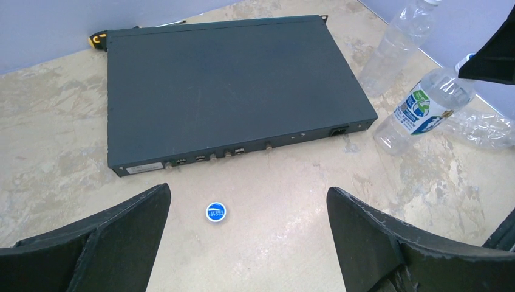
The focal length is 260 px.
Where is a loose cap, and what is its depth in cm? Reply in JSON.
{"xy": [215, 212], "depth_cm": 38.0}
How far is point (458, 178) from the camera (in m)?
0.473
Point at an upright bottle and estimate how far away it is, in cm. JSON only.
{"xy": [398, 45], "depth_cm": 43.9}
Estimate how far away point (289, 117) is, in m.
0.441
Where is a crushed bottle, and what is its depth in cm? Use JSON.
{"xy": [486, 125], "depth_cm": 49.0}
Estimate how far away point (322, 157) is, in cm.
46.2
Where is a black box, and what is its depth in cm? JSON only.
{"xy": [231, 91], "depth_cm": 45.3}
